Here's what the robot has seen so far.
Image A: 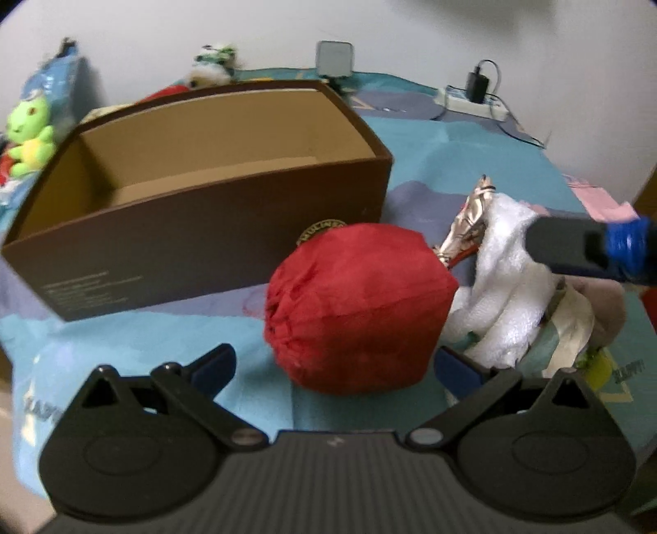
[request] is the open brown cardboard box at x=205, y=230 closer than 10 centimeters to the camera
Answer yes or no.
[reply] no
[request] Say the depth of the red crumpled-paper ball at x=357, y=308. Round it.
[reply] approx. 14 centimeters
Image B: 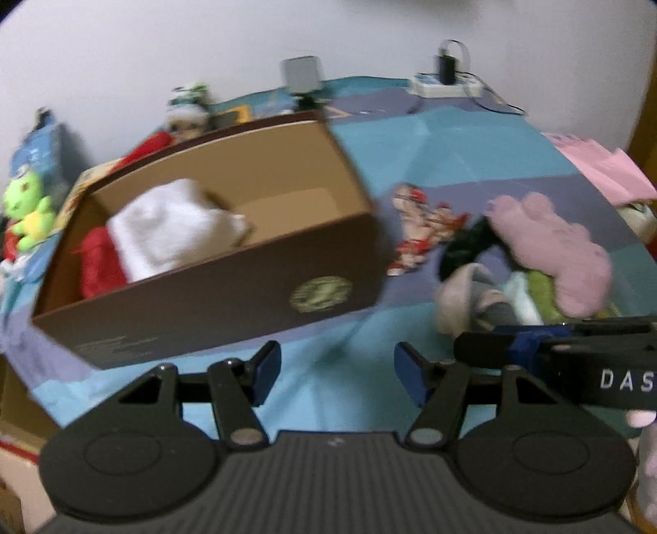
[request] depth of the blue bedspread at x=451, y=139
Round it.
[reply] approx. 45 centimeters
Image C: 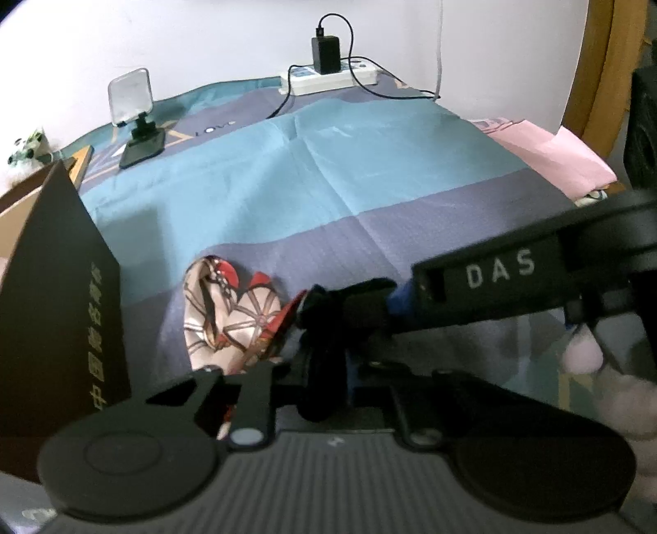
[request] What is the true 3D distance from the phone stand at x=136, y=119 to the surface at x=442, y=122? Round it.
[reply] approx. 43 centimeters
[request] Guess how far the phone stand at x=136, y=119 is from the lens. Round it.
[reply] approx. 33 centimeters
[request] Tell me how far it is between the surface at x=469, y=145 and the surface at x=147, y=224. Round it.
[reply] approx. 37 centimeters
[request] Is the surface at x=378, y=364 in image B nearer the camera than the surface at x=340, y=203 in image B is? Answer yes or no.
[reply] yes
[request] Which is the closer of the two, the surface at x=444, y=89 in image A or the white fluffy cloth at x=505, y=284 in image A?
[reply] the white fluffy cloth at x=505, y=284 in image A
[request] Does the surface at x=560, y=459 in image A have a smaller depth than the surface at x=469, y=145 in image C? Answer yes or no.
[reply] yes
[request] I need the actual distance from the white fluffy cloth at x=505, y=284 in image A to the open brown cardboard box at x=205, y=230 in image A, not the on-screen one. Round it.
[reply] approx. 20 centimeters
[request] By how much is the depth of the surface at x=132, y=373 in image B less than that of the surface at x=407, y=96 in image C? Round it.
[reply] 19 centimeters
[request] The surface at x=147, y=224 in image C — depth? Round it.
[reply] approx. 24 centimeters
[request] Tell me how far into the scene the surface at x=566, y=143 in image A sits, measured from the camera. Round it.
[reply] approx. 71 centimeters
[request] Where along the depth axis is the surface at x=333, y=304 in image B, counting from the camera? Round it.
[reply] approx. 25 centimeters
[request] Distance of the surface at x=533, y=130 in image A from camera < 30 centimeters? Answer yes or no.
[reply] no
